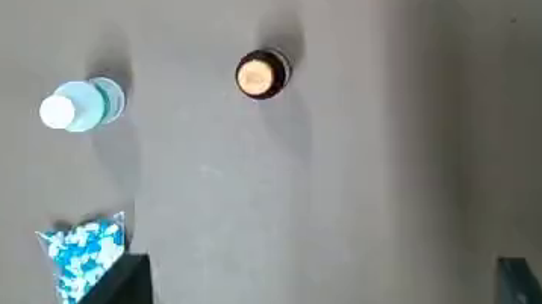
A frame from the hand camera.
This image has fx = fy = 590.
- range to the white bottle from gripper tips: 422 mm
